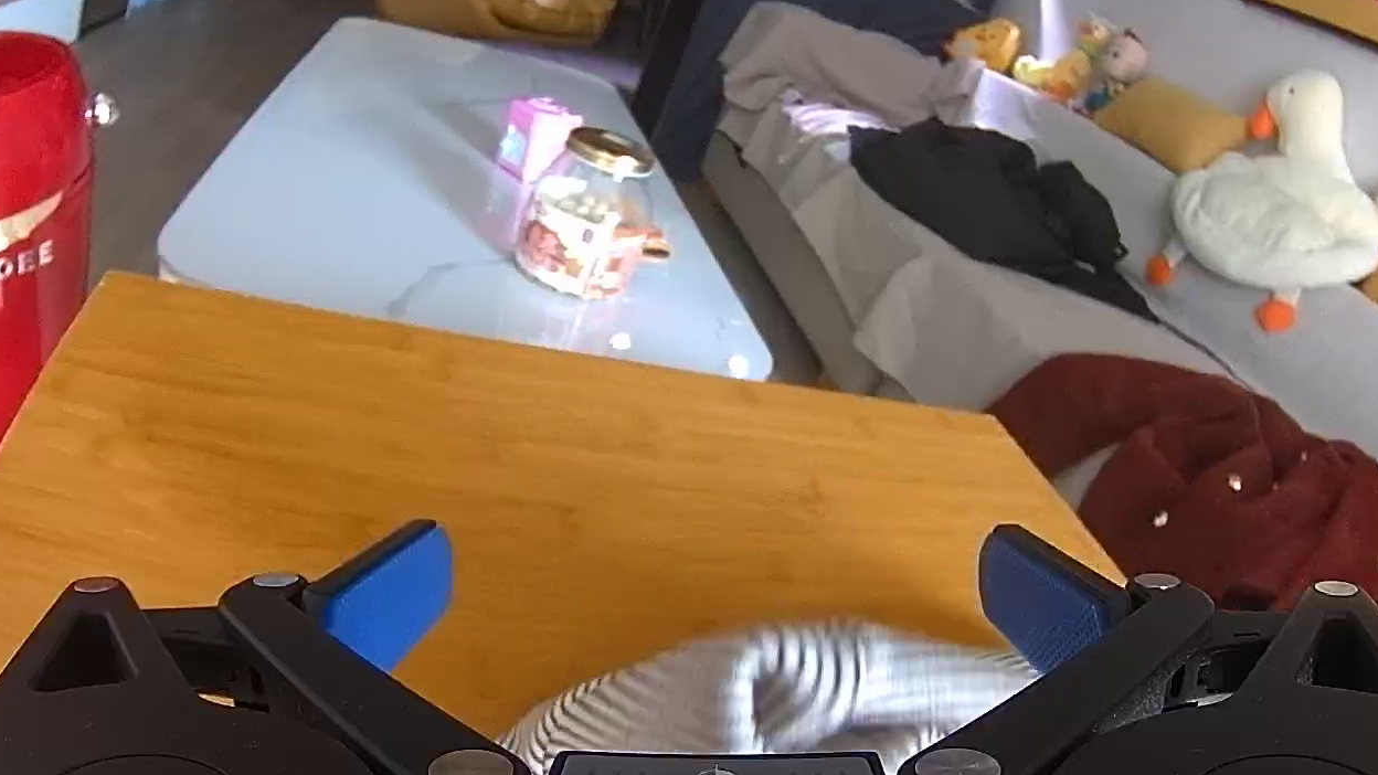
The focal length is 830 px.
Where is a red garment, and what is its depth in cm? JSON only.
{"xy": [1264, 506], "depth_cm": 69.7}
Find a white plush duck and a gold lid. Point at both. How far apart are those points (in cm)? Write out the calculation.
White plush duck: pixel (1283, 221), depth ≈ 129.1 cm
Gold lid: pixel (608, 151), depth ≈ 73.9 cm
Offset across the image ≈ 117.8 cm
Depth offset = 129.1 − 73.9 = 55.2 cm
Straight-line distance = √(offset across the image² + depth offset²) = √(117.8² + 55.2²) = 130.1 cm
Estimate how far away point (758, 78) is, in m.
2.20
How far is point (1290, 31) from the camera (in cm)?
152.3
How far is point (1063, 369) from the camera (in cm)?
102.1
